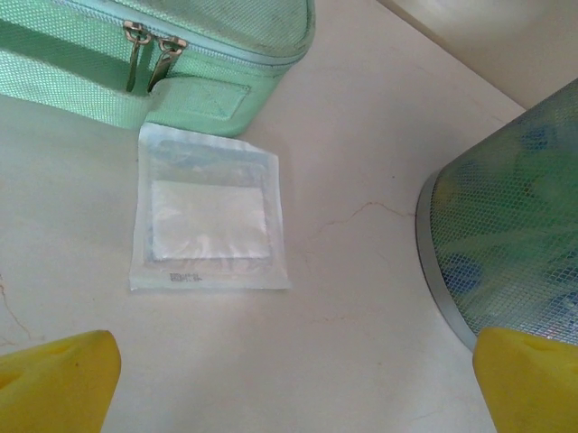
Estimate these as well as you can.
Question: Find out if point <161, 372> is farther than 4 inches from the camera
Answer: Yep

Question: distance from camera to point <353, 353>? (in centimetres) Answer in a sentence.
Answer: From the lens, point <353, 353> is about 24.4 centimetres away.

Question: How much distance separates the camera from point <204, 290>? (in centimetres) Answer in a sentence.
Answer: The depth of point <204, 290> is 21.2 centimetres.

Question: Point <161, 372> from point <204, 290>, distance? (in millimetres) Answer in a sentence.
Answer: The distance of point <161, 372> from point <204, 290> is about 49 millimetres.

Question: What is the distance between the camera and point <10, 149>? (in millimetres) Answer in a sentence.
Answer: The distance between the lens and point <10, 149> is 189 millimetres.

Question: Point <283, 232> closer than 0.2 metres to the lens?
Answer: Nope

